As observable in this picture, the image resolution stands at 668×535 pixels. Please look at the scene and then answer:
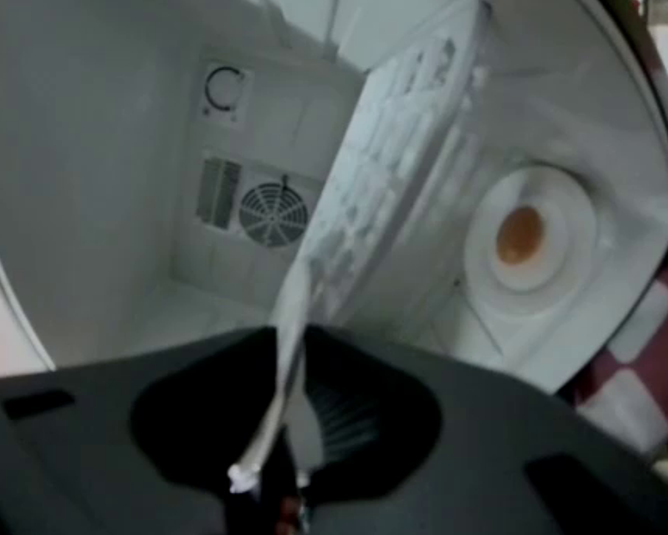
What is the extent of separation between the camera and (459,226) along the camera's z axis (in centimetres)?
28.6

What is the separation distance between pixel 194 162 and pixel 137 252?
4.87 inches

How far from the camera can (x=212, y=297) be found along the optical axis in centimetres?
32.4

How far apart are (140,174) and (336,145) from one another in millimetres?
200

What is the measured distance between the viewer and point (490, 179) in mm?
248

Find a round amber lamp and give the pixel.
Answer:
[522, 234]

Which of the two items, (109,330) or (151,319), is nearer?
(109,330)

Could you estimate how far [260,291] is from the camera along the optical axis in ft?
1.086

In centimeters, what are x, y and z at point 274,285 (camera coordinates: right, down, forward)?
(-8.3, 2.7, 32.5)

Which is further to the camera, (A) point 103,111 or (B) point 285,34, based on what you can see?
(B) point 285,34

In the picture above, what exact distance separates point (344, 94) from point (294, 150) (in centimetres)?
7.7

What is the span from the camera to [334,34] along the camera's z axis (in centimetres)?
10.3

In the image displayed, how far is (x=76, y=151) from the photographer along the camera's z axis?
0.079 metres

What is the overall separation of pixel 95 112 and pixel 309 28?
15.3 centimetres

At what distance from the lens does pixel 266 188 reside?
23.9 cm

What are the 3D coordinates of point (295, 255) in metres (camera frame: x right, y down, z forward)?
(-0.047, -0.014, 0.294)

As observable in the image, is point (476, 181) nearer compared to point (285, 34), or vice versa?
point (285, 34)

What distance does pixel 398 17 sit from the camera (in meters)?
0.069
